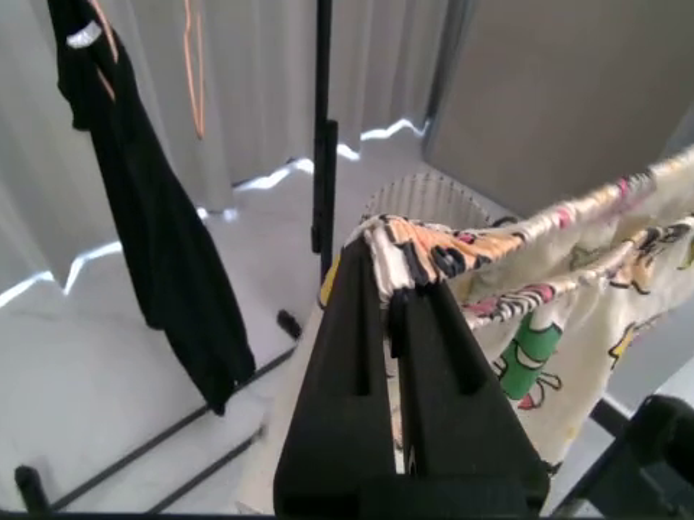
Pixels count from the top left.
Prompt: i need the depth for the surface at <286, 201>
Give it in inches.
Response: 67.8 inches

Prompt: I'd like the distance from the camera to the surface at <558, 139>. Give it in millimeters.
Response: 1582 millimeters

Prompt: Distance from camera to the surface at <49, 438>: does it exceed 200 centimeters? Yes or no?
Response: No

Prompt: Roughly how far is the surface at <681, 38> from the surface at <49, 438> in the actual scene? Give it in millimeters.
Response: 1896 millimeters

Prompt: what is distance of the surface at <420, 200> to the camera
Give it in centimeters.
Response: 121.9 centimeters

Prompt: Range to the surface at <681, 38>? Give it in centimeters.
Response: 124.8 centimeters

